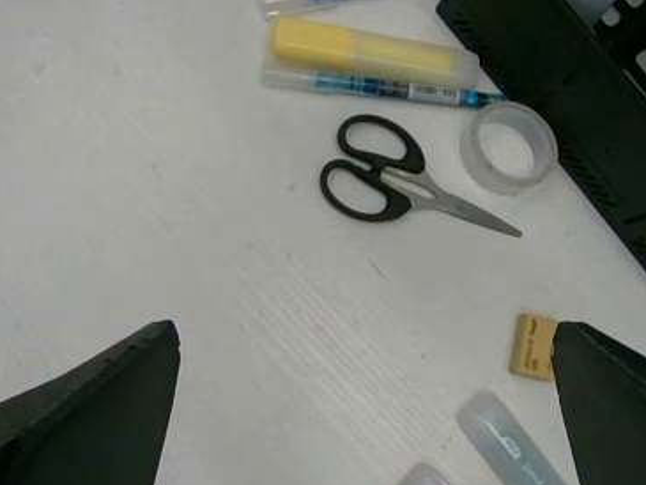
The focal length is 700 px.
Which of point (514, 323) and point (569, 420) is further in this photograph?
point (514, 323)

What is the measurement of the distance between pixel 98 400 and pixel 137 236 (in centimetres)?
25.7

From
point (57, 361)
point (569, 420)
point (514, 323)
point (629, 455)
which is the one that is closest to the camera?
point (629, 455)

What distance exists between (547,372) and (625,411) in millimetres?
270

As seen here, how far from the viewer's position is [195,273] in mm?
358

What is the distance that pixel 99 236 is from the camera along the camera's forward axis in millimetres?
355

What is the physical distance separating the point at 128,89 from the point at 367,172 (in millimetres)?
133

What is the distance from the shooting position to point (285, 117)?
0.379 m

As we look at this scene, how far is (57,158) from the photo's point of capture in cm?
35.9

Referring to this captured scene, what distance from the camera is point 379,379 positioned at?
1.181ft

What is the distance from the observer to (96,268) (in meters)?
0.352

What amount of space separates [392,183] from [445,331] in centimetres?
8.5

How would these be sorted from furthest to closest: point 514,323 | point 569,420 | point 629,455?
point 514,323
point 569,420
point 629,455

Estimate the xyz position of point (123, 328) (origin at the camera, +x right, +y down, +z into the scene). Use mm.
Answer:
(-97, 42, 348)

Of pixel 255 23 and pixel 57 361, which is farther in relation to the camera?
pixel 255 23

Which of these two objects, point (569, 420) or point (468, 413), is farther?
point (468, 413)

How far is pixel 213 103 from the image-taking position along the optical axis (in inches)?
14.77

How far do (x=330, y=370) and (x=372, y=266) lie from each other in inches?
2.32

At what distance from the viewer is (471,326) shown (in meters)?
0.372

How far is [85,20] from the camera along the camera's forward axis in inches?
14.74

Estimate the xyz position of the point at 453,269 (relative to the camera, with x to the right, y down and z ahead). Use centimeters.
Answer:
(7.2, 1.5, 37.6)

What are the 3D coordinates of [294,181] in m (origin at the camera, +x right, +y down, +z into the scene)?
(-0.015, -0.033, 0.374)

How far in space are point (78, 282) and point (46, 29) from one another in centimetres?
13.5
